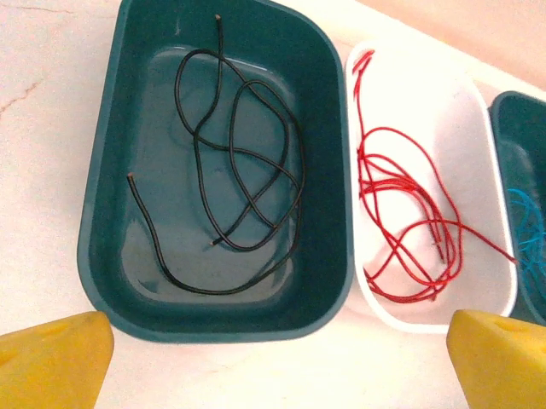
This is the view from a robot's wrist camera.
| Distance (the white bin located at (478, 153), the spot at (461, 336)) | 29cm. |
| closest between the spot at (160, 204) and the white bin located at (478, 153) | The spot at (160, 204). |
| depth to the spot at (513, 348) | 7cm. |
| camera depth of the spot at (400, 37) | 41cm. |
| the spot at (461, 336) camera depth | 9cm. |
